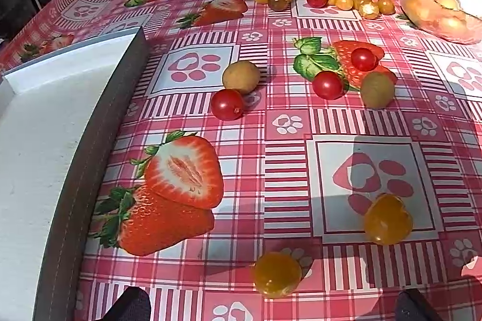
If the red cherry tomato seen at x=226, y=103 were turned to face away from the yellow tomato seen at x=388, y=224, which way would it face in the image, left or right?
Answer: left
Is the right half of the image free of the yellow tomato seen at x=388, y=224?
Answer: no
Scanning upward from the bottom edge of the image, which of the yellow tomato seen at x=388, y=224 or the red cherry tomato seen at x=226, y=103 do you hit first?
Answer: the yellow tomato
